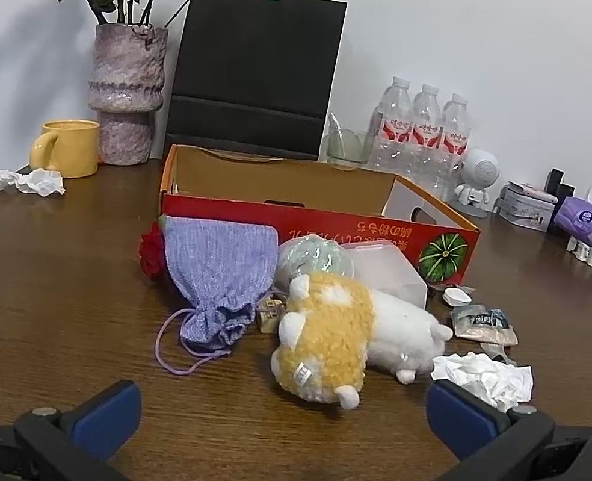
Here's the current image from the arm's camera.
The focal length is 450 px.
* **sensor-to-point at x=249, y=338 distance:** 324 millimetres
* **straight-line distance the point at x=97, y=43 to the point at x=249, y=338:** 587 millimetres
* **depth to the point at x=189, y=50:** 661 millimetres
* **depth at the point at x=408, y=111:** 809 millimetres
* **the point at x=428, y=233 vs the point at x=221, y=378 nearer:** the point at x=221, y=378
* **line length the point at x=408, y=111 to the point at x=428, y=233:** 442 millimetres
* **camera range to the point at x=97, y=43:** 639 millimetres
